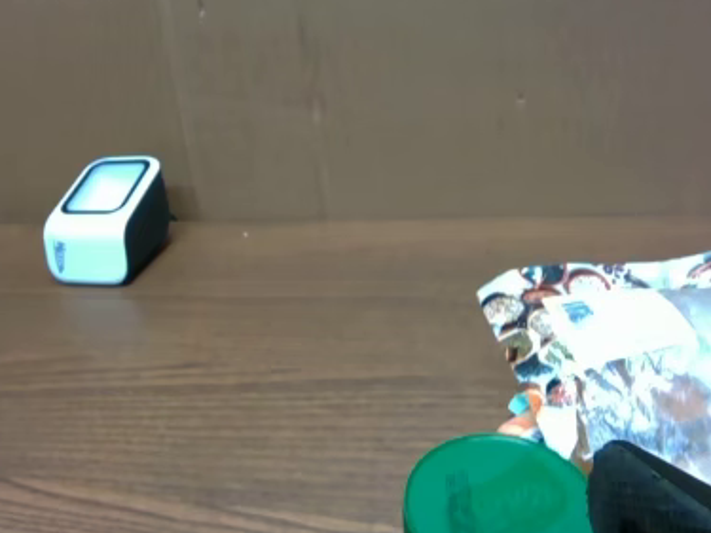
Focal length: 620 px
From where this photo was taken, how far away is the brown cardboard wall at 455,36 in cm? Answer in JSON.
=> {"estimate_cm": 56}
From where this photo was taken, how far away is the foil bag at 681,370 in cm? Answer in JSON.
=> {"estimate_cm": 26}
From where this photo was taken, how far away is the scanner at 105,220 in cm? Answer in JSON.
=> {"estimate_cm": 55}
From where this photo was taken, how far away is the green cap at 497,513 in cm? Answer in JSON.
=> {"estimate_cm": 21}
From where this photo was taken, how far away is pixel 452,317 in cm? Answer in JSON.
=> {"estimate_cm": 47}
